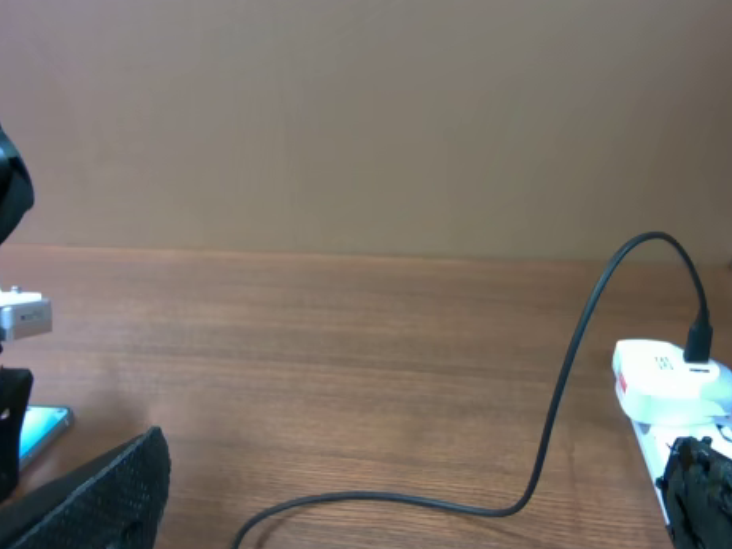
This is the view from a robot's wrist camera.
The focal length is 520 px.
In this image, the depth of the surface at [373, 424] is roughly 0.375 meters.
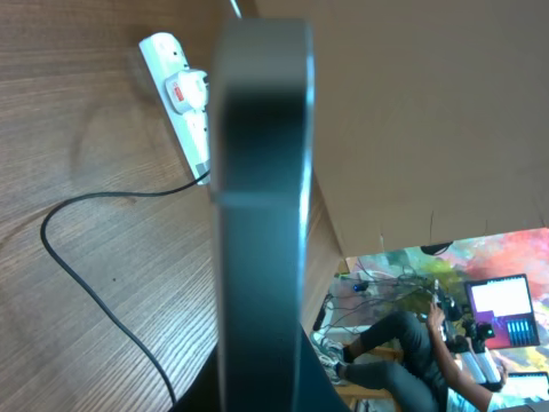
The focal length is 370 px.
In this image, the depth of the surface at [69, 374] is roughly 0.322 meters.
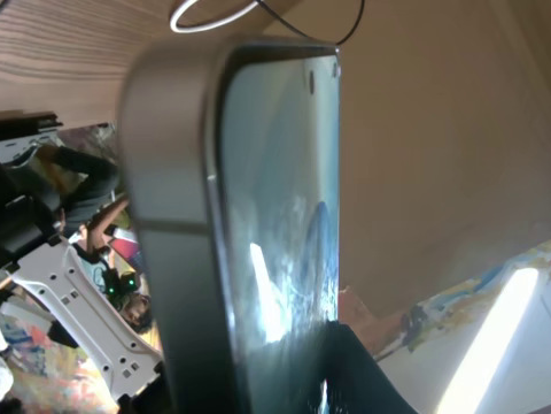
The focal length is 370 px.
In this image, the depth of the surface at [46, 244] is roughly 0.448 meters.
